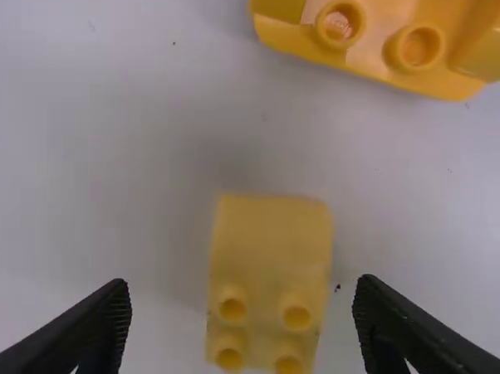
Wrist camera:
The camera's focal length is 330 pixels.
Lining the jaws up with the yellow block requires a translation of 0.3 inches right and 0.6 inches up.
